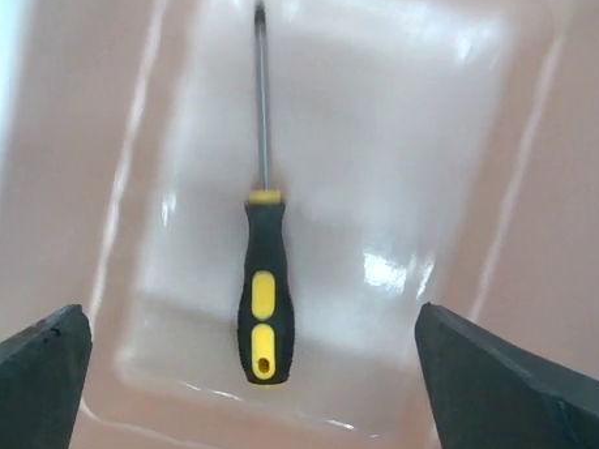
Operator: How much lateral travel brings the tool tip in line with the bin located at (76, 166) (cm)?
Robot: Left by 10.4 cm
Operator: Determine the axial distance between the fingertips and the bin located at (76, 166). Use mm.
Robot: 160 mm
